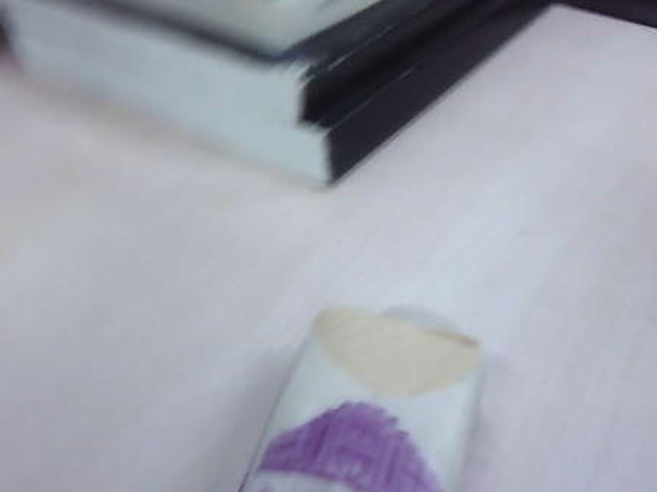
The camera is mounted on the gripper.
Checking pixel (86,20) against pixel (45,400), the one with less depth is pixel (45,400).
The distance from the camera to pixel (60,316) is 238 mm.
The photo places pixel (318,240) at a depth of 275 mm.
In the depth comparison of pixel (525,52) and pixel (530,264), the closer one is pixel (530,264).
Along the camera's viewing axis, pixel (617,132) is 351 mm out.
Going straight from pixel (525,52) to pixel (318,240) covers 227 mm.
